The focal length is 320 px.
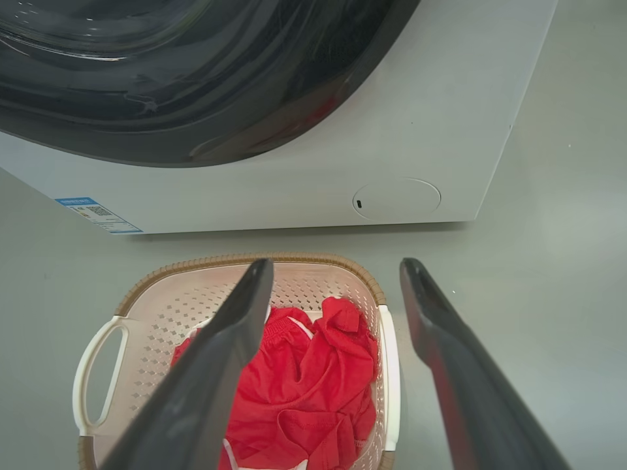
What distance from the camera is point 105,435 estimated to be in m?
0.314

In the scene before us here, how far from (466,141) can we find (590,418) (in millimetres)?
333

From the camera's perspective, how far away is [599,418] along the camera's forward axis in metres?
0.295

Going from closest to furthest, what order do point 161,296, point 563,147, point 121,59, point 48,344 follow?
1. point 121,59
2. point 161,296
3. point 563,147
4. point 48,344

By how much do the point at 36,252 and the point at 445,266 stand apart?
86.4 centimetres

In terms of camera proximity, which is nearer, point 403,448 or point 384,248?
point 403,448

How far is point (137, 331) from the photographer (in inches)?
14.87

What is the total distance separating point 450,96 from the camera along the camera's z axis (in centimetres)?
28.2

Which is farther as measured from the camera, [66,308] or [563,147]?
[66,308]

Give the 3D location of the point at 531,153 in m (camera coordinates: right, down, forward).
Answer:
(0.351, -0.133, 0.486)

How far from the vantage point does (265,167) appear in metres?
0.387

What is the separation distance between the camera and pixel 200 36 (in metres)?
0.247

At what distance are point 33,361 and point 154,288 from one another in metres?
0.434

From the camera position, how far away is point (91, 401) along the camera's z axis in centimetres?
51.0

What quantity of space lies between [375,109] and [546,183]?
1.096ft

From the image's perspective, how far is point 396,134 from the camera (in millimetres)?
324

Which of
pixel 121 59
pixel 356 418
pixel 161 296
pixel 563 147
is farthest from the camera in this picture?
pixel 563 147

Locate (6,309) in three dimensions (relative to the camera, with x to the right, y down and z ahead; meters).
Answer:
(-0.639, 0.155, 0.698)

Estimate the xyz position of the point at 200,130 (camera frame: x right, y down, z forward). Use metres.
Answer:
(-0.097, -0.091, 0.298)

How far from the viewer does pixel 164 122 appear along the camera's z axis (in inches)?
11.71

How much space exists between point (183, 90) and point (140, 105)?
0.149 ft

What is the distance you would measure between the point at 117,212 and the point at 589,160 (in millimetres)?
730
